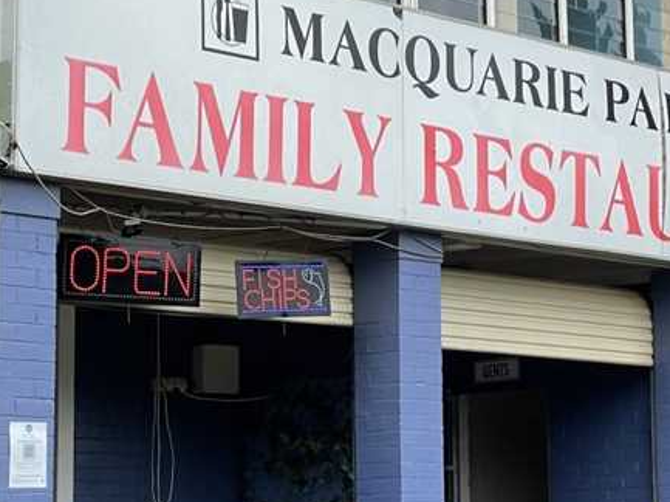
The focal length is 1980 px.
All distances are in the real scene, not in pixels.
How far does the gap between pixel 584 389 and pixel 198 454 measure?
3438mm

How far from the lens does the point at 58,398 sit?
14320 millimetres

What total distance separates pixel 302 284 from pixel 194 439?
279cm

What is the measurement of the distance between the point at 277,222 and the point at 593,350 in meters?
3.60

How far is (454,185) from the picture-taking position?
1394 cm

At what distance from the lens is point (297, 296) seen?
13.2 meters

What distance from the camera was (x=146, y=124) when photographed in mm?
12064

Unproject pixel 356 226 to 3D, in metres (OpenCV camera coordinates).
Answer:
(0.15, -0.16, 13.56)

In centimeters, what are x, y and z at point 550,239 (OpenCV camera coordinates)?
(159, -9, 1462)

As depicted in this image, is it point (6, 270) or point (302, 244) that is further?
point (302, 244)

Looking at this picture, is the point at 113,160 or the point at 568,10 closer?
the point at 113,160

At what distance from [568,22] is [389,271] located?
3.02 meters

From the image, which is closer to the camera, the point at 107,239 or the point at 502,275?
the point at 107,239

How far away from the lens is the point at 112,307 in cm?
1296

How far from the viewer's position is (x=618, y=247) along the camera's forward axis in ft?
49.7

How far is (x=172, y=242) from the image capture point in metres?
12.7

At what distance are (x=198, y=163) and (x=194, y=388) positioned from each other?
3.50m

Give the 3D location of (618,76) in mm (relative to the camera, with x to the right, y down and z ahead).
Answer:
(2207, -1358, 15339)

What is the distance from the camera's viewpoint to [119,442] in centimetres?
1491

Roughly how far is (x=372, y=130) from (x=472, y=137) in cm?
101

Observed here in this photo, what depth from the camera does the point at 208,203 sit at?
12.6m
